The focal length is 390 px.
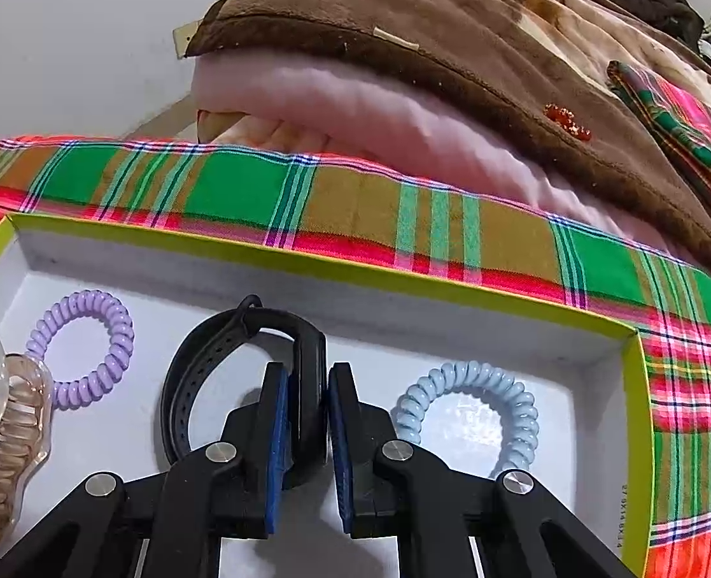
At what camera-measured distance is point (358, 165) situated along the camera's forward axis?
0.640ft

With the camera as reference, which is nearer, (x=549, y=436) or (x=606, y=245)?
(x=549, y=436)

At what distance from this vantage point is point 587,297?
16.6 cm

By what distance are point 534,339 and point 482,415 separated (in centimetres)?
3.4

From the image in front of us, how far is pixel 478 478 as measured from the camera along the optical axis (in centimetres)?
7.6

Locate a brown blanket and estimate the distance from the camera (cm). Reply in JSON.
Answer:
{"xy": [467, 16], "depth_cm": 33.4}

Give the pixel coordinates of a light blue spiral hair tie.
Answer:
(472, 397)

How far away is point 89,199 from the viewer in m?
0.178

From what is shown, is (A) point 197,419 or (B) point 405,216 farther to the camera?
(B) point 405,216

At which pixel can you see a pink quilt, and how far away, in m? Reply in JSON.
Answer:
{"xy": [340, 118], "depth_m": 0.290}

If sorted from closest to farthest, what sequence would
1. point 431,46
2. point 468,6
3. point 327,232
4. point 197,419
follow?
point 197,419 → point 327,232 → point 431,46 → point 468,6

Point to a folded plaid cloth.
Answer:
[701,143]

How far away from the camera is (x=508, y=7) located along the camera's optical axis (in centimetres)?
39.8

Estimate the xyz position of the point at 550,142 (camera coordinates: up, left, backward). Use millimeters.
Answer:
(113, -159, -270)

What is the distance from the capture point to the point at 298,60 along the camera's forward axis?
28.5 centimetres

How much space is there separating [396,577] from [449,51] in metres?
0.354

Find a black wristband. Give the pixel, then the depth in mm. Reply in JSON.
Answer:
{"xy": [205, 359], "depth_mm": 128}

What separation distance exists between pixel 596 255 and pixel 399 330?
0.125 m

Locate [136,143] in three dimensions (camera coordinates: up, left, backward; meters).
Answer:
(0.089, 0.131, -0.199)

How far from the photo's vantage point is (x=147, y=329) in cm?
14.0

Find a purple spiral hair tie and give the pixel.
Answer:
(97, 352)

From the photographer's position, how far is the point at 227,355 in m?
0.138

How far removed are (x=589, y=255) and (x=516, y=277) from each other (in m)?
0.054
